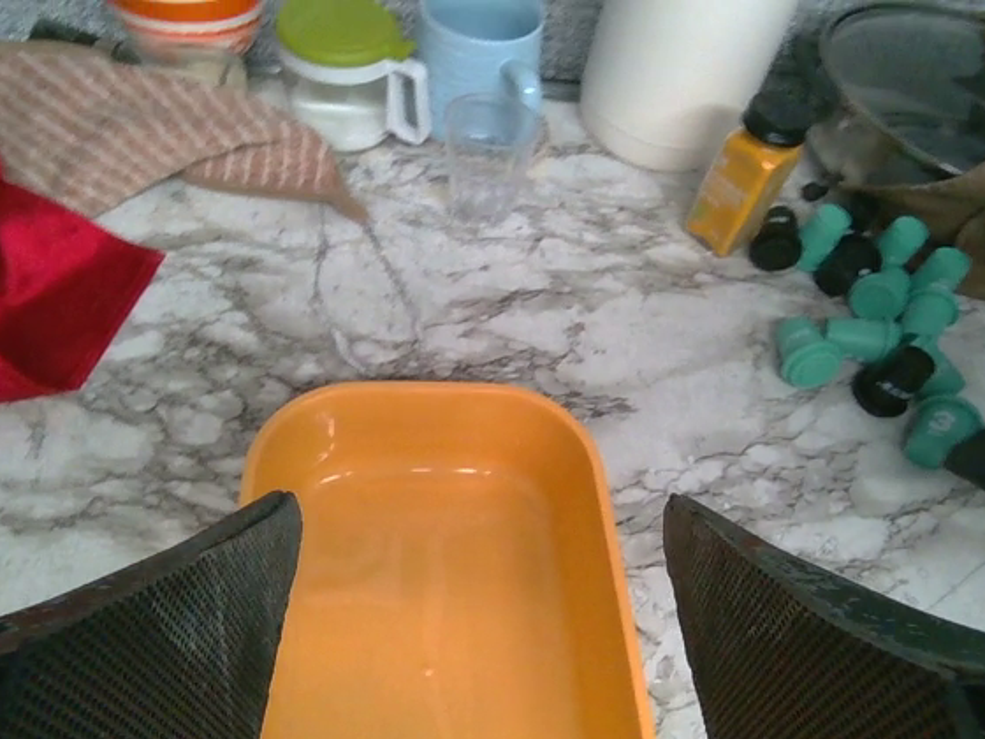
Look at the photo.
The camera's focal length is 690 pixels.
Euclidean distance to the red cloth at (32, 289) from fingertips (cm) = 38.2
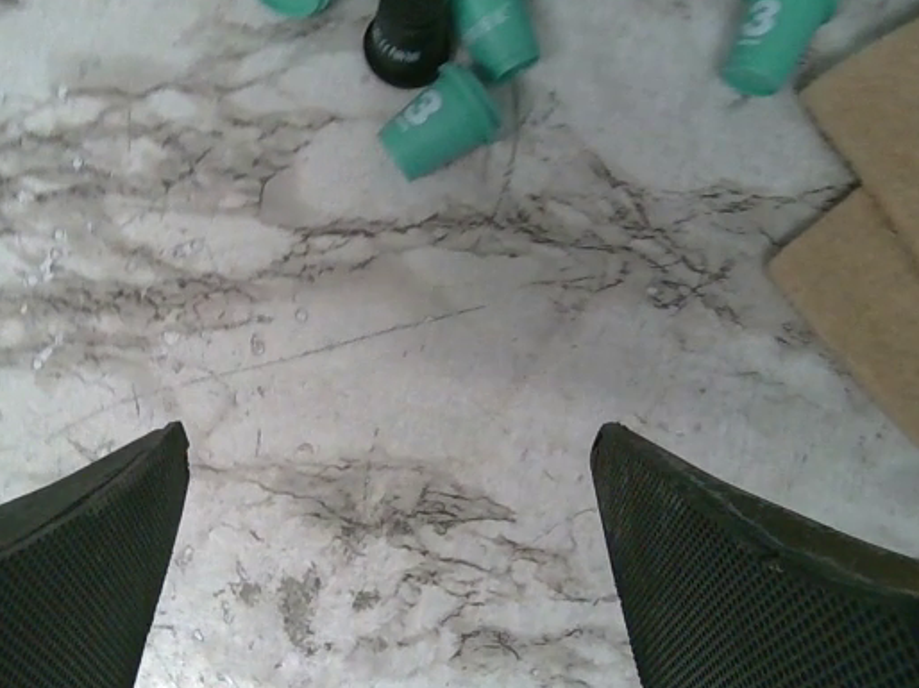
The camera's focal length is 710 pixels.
Euclidean distance to the brown cloth at (848, 274) from fingertips (cm) = 23.8
